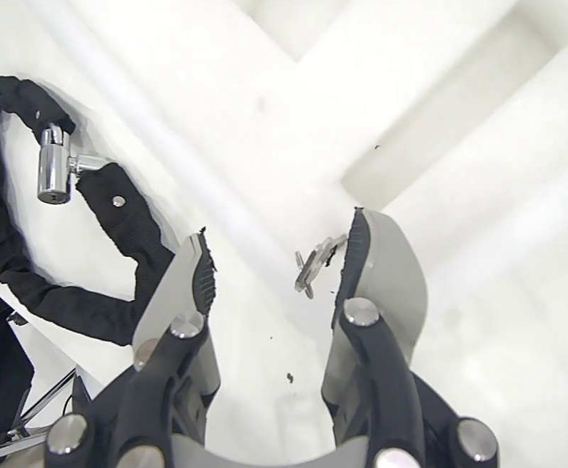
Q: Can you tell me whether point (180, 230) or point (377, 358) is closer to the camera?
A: point (377, 358)
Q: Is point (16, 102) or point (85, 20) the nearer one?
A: point (85, 20)
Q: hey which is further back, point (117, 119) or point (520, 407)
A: point (117, 119)
